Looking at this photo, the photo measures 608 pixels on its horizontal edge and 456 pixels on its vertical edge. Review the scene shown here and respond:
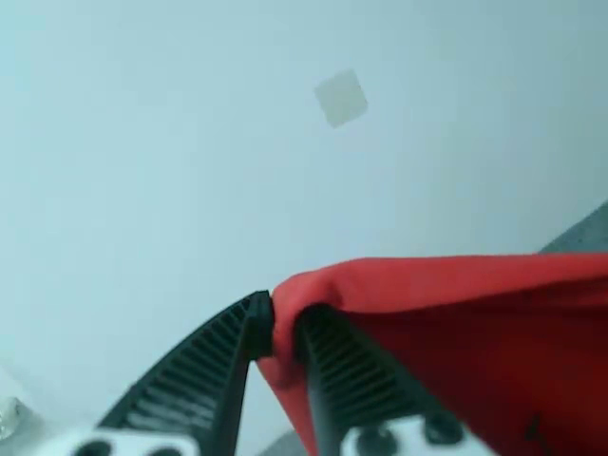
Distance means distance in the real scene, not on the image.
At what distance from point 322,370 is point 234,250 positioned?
51.5 cm

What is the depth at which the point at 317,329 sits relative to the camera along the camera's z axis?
11.7 centimetres

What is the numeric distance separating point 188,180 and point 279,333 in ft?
1.596

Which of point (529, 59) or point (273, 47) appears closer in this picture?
point (273, 47)

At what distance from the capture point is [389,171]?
623 millimetres

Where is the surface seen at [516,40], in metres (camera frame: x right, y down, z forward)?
(0.304, -0.269, 0.613)

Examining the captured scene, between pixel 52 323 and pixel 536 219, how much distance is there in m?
0.716

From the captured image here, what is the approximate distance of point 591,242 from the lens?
1.992 ft

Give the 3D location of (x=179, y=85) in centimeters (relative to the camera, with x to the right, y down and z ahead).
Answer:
(-16.0, -18.6, 55.6)

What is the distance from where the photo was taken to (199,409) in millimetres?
85

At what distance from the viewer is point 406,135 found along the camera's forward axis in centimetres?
61.6

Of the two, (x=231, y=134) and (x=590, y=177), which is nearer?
(x=231, y=134)

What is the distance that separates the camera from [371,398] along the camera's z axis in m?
0.087

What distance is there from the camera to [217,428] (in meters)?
0.081

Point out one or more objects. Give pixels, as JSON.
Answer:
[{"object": "red cloth", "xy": [456, 324]}]

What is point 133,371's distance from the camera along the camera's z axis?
0.607 meters
